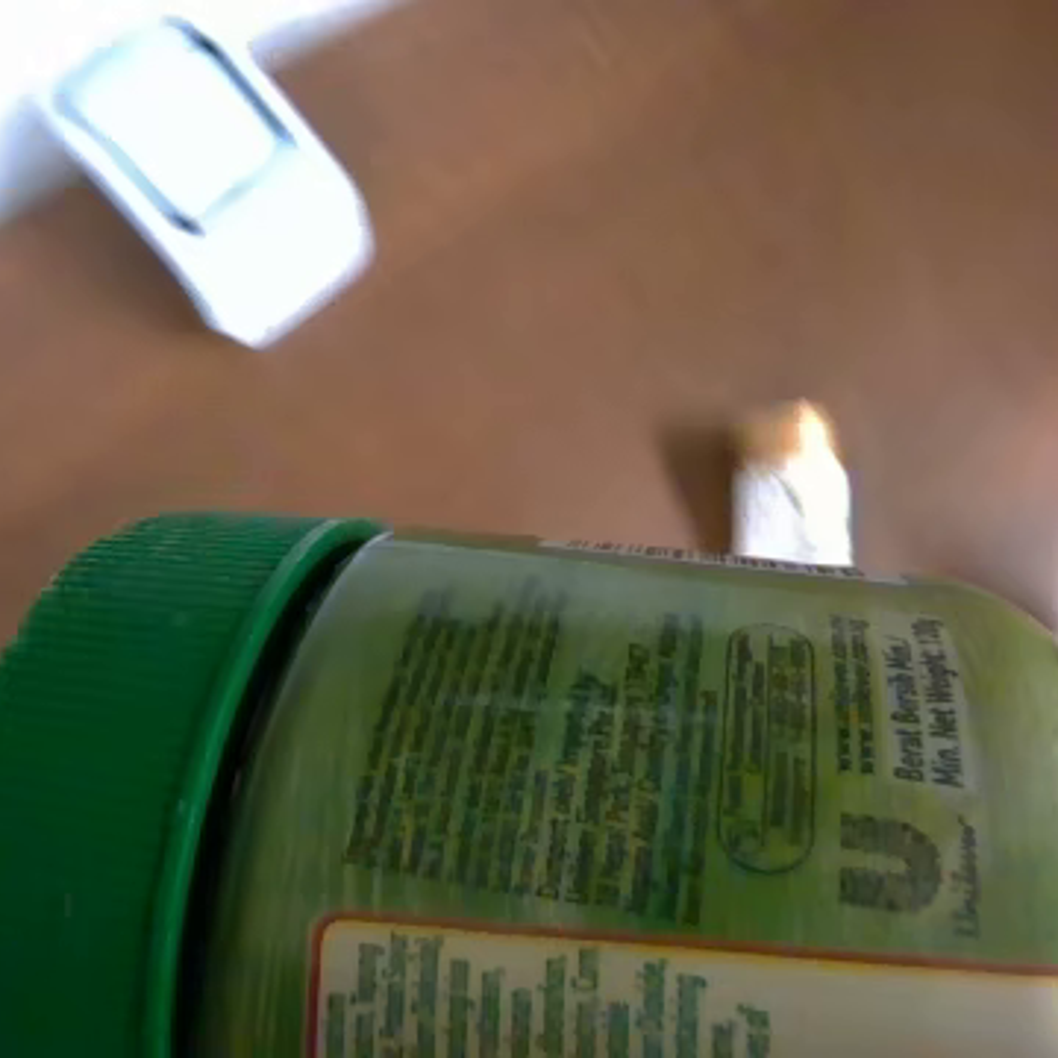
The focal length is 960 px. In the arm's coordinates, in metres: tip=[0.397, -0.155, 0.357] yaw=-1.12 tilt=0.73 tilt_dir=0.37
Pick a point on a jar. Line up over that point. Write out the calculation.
Jar: at (721, 794)
Where the gripper would land: (480, 868)
Offset right in the image: about 0.015 m
Offset up in the image: about 0.007 m
Image right, in the arm's axes = (cos(yaw), sin(yaw)) = (cos(-1.12), sin(-1.12)) = (0.436, -0.900)
Image up, in the arm's axes = (-sin(yaw), cos(yaw)) = (0.900, 0.436)
Move = offset right * image right + offset up * image up = 0.015 * (0.436, -0.900) + 0.007 * (0.900, 0.436) = (0.013, -0.010) m
Target = tip + move = (0.397, -0.155) + (0.013, -0.010) = (0.410, -0.165) m
Distance to move = sqrt(0.013^2 + (-0.010)^2) = 0.016 m
Already lined up (within 0.02 m)? 0.016 < 0.02, so yes
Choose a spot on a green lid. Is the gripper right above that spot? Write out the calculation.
Green lid: at (110, 794)
Where the gripper would land: (480, 868)
Offset right in the image: about -0.029 m
Offset up in the image: about 0.007 m
Image right, in the arm's axes = (cos(yaw), sin(yaw)) = (cos(-1.12), sin(-1.12)) = (0.436, -0.900)
Image up, in the arm's axes = (-sin(yaw), cos(yaw)) = (0.900, 0.436)
Move = offset right * image right + offset up * image up = -0.029 * (0.436, -0.900) + 0.007 * (0.900, 0.436) = (-0.006, 0.029) m
Target = tip + move = (0.397, -0.155) + (-0.006, 0.029) = (0.391, -0.126) m
Distance to move = sqrt((-0.006)^2 + 0.029^2) = 0.030 m
Lined up (within 0.02 m)? 0.030 >= 0.02, so no
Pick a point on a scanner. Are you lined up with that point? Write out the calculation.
Scanner: at (207, 177)
Where the gripper would land: (480, 868)
Offset right in the image: about -0.113 m
Offset up in the image: about 0.286 m
Image right, in the arm's axes = (cos(yaw), sin(yaw)) = (cos(-1.12), sin(-1.12)) = (0.436, -0.900)
Image up, in the arm's axes = (-sin(yaw), cos(yaw)) = (0.900, 0.436)
Move = offset right * image right + offset up * image up = -0.113 * (0.436, -0.900) + 0.286 * (0.900, 0.436) = (0.208, 0.226) m
Target = tip + move = (0.397, -0.155) + (0.208, 0.226) = (0.605, 0.071) m
Distance to move = sqrt(0.208^2 + 0.226^2) = 0.307 m
Lined up (within 0.02 m)? 0.307 >= 0.02, so no
